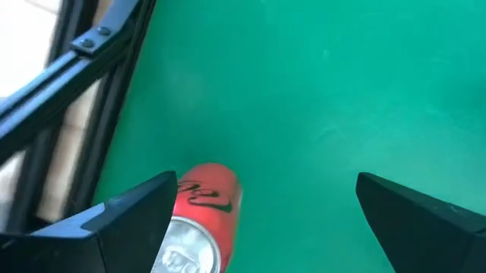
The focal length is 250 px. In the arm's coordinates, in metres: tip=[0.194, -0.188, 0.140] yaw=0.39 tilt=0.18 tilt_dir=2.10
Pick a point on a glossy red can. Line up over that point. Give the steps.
Glossy red can: pixel (202, 220)
Spot straight below the gripper: (258, 132)
Gap right in the picture ≈ -0.036 m
Gap up in the picture ≈ -0.034 m
Picture right, in the arm's axes = (cos(yaw), sin(yaw)) = (cos(0.39), sin(0.39)) = (0.925, 0.380)
Picture up, in the arm's axes = (-sin(yaw), cos(yaw)) = (-0.380, 0.925)
Move = gap right × picture right + gap up × picture up = -0.036 × (0.925, 0.380) + (-0.034) × (-0.380, 0.925) = (-0.020, -0.045) m
New position = tip + move = (0.194, -0.188) + (-0.020, -0.045) = (0.174, -0.233) m
Distance to move = √((-0.020)² + (-0.045)²) = 0.049 m
Already lined up (within 0.02 m)? 0.049 ≥ 0.02, so no
